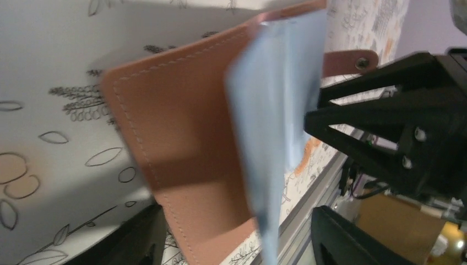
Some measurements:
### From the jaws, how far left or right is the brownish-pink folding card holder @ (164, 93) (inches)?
Estimate: 1.0 inches left.

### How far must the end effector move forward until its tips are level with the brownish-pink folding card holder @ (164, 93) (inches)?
0.3 inches along the approach axis.

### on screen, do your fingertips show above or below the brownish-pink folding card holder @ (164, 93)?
In the shot, the fingertips are below the brownish-pink folding card holder @ (164, 93).

